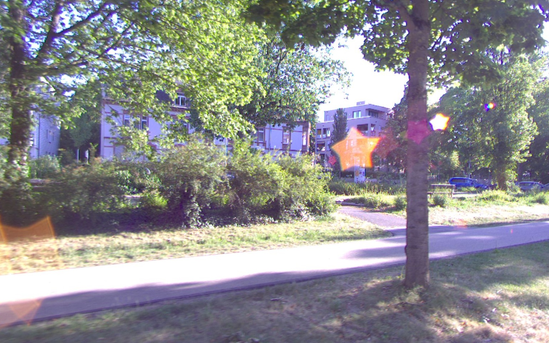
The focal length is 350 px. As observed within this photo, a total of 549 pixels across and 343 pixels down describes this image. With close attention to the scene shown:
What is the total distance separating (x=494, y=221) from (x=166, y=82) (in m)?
10.4

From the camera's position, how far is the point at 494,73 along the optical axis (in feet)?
16.2

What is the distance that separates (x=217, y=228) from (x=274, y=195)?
119 inches

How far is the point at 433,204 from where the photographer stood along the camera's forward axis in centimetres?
1288

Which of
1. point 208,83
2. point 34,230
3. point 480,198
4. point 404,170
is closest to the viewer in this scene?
point 404,170

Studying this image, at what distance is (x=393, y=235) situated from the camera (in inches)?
297

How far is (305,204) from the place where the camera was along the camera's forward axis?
422 inches

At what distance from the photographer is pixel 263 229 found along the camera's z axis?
7822 mm

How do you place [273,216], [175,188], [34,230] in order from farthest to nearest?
[273,216], [175,188], [34,230]

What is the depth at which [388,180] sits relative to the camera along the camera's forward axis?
23.3 m

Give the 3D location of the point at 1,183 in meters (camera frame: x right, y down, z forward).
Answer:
(-5.45, 0.23, 7.08)

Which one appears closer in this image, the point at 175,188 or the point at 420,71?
the point at 420,71

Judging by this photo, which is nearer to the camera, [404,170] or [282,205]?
[404,170]

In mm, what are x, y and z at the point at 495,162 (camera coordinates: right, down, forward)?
(19762, -788, 31385)

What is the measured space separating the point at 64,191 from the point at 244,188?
165 inches

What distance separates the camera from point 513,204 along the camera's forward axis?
15.3 metres

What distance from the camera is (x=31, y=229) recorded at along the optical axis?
6239mm

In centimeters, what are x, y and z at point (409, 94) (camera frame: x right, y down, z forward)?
(157, -85, 408)

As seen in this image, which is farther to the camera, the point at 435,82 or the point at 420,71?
the point at 435,82

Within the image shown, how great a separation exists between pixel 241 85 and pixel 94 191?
3.65 meters

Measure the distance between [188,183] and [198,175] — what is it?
0.30m

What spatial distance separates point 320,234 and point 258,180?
92.5 inches

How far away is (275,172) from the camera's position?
900 cm
